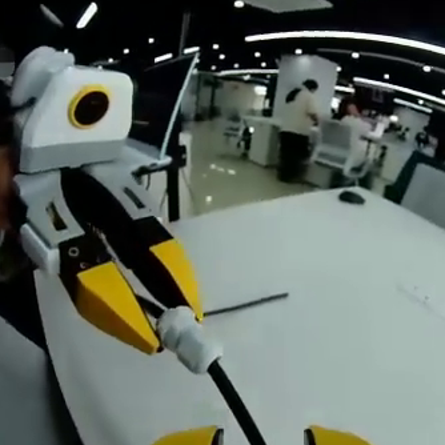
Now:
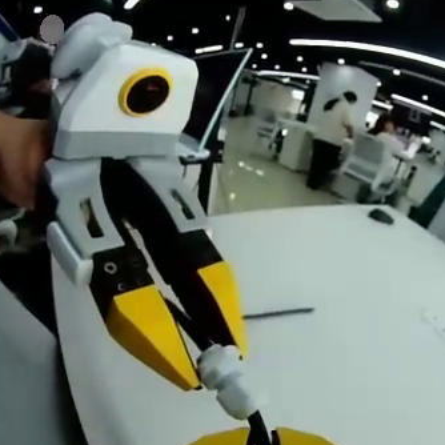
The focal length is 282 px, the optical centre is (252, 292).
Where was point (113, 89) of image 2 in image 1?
[63, 108]
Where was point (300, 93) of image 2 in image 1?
[262, 89]
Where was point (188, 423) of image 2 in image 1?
[177, 416]
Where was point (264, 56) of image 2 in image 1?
[222, 57]
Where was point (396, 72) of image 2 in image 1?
[355, 55]
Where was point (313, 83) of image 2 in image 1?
[274, 77]
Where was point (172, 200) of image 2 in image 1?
[125, 196]
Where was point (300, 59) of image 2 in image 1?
[258, 54]
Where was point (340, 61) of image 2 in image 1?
[297, 52]
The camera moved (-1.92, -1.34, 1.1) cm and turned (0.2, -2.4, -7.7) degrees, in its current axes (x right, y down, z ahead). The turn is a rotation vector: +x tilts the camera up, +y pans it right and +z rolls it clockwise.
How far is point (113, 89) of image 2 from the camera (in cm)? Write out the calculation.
Same point in image 1: (63, 108)
Lens distortion: too large to triangulate
Estimated depth ≈ 9.0 cm
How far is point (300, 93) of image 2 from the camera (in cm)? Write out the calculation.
Same point in image 1: (262, 89)
Lens distortion: too large to triangulate
Estimated depth ≈ 448.2 cm
